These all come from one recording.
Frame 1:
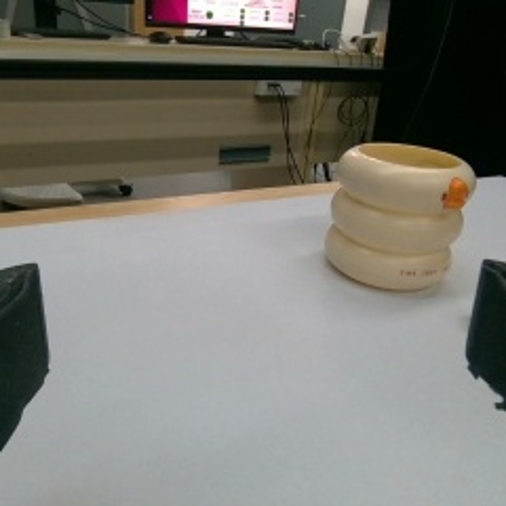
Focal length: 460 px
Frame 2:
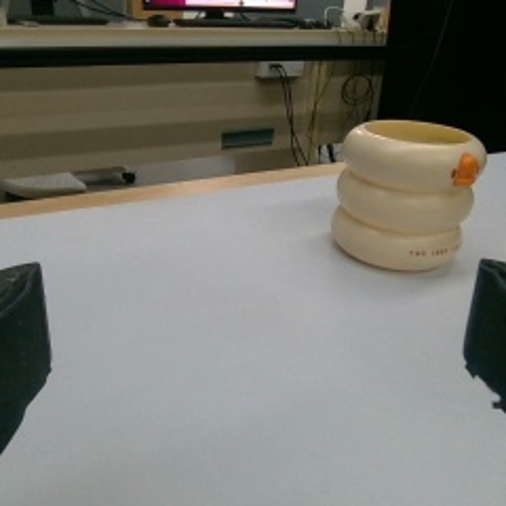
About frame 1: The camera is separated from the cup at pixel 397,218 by 33.6 cm.
